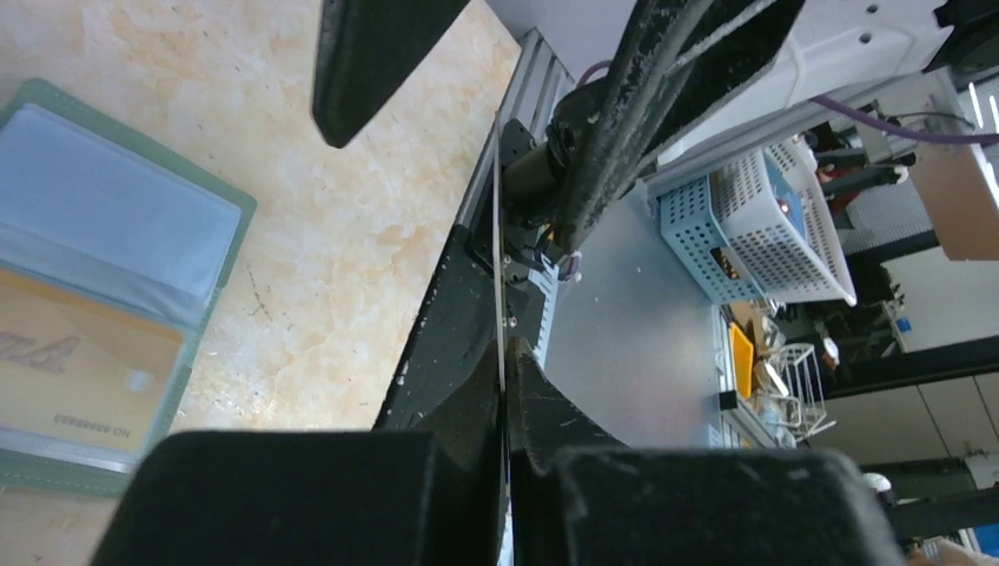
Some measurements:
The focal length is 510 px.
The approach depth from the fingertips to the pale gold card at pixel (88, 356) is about 26 millimetres.
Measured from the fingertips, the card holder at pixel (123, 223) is 196 millimetres away.
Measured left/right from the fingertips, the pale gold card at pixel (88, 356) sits 168 millimetres to the left.
